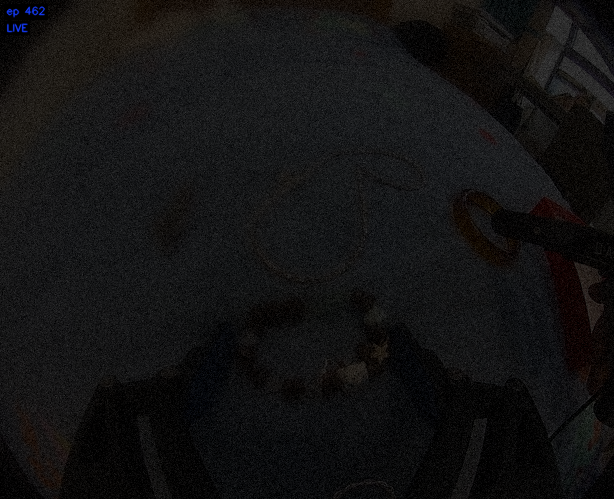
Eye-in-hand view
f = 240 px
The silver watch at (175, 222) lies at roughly 0.12 m from the camera.
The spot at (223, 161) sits 0.15 m from the camera.
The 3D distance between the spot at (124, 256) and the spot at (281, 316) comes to 0.10 m.
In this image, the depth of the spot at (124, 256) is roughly 0.11 m.
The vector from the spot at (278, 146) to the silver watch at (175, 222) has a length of 0.09 m.
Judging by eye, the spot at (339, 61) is 0.34 m from the camera.
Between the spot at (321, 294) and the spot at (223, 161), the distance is 0.12 m.
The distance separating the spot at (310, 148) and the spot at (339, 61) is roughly 0.35 m.
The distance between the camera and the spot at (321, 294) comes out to 0.12 m.
